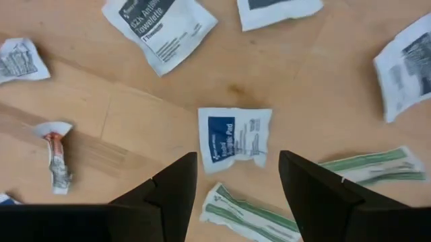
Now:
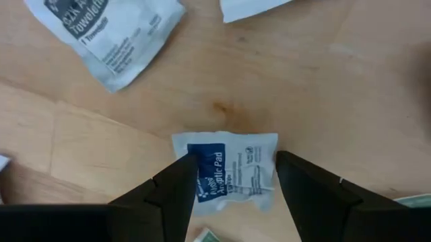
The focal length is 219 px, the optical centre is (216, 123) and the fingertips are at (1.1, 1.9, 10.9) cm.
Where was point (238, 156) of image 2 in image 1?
[244, 126]
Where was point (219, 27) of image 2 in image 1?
[238, 34]
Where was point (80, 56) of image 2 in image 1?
[140, 49]
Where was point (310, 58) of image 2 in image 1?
[297, 56]
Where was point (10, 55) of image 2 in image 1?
[85, 47]
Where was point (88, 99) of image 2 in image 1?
[139, 80]
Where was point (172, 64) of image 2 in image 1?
[203, 58]
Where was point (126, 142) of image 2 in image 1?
[163, 114]
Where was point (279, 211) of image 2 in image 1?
[272, 169]
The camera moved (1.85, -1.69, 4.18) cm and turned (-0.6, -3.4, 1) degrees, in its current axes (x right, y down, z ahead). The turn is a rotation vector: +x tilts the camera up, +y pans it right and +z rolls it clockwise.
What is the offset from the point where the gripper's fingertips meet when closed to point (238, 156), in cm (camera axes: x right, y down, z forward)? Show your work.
Same point in image 1: (244, 126)
Lens distortion: small
With the camera's turn undone = (244, 126) rotated by (0.6, 3.4, -1) degrees = (257, 123)
Parallax in y = 123 - 156 = -33 px
Pixels from centre = 123 - 123 = 0 px
Depth = (focal length × move down - pixels from centre × move ahead) / parallax = (219 × (-1.69) - 0 × 4.18) / (-33) = (-370.11 - 0) / (-33) = -370.11 / (-33) = 11.2 cm
Right of the camera = (x - centre x) × depth / focal length = (238 - 216) × 11.2 / 219 = 1.1 cm
Down from the camera = (y - centre y) × depth / focal length = (156 - 123) × 11.2 / 219 = 1.7 cm
From the fingertips = (right, down, depth) - fingertips = (1.1, 1.7, 11.2) - (1.1, 1.9, 10.9) = (0.0, -0.2, 0.3) cm
Between the fingers? yes
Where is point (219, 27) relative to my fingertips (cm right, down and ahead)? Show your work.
Same point in image 1: (238, 34)
Lens distortion: small
With the camera's turn undone = (238, 34) rotated by (0.6, 3.4, -1) degrees = (250, 30)
Parallax in x = 250 - 219 = 31 px
Pixels from centre = 250 - 216 = 34 px
Depth = (focal length × move right - pixels from centre × move ahead) / parallax = (219 × 1.85 - 34 × 4.18) / 31 = (405.15 - 142.12) / 31 = 263.03 / 31 = 8.5 cm
Right of the camera = (x - centre x) × depth / focal length = (219 - 216) × 8.5 / 219 = 0.1 cm
Down from the camera = (y - centre y) × depth / focal length = (27 - 123) × 8.5 / 219 = -3.7 cm
From the fingertips = (right, down, depth) - fingertips = (0.1, -3.7, 8.5) - (1.1, 1.9, 10.9) = (-1.0, -5.6, -2.4) cm
Between the fingers? no
